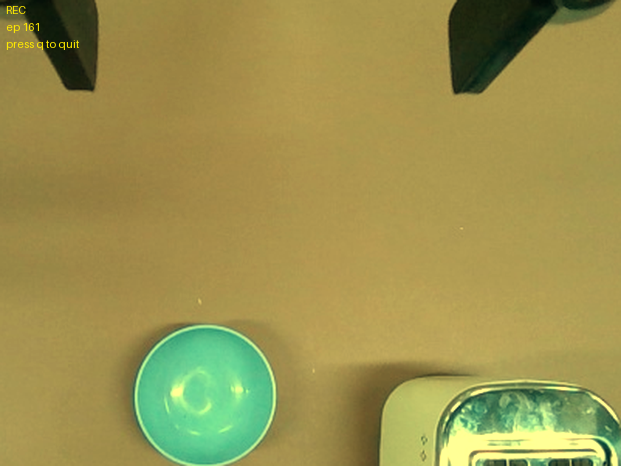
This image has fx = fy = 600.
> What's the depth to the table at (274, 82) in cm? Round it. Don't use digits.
sixty-nine centimetres
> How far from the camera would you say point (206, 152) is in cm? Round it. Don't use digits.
sixty-six centimetres
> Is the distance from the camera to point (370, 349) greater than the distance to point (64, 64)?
yes
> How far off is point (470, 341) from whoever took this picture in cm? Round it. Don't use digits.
sixty-six centimetres
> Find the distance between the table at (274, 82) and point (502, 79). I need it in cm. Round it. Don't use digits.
twenty-six centimetres
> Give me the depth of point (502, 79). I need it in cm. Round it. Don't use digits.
seventy-three centimetres
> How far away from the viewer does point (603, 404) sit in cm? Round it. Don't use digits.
forty-nine centimetres
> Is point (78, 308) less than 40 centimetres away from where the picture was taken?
no
